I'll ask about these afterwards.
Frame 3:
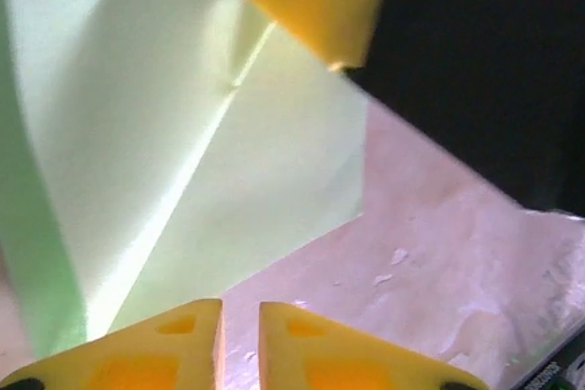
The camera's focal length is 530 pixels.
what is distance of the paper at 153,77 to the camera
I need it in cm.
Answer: About 11 centimeters
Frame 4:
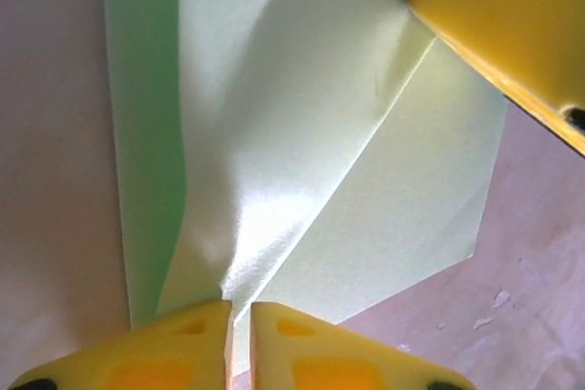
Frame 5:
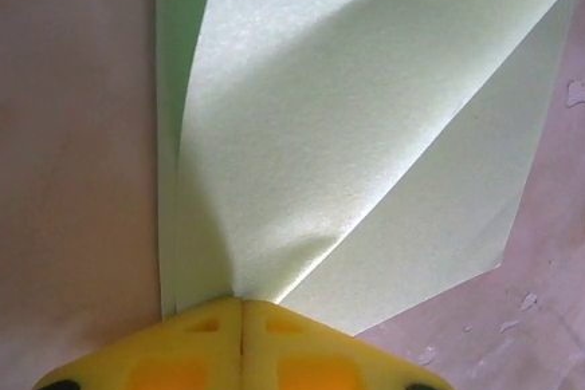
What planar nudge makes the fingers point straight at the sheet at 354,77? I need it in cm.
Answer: 2 centimeters right, 4 centimeters up
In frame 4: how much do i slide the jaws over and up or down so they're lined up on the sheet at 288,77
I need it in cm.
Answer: 1 centimeter right, 4 centimeters up
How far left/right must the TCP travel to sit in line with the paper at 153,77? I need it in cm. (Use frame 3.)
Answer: 2 centimeters left
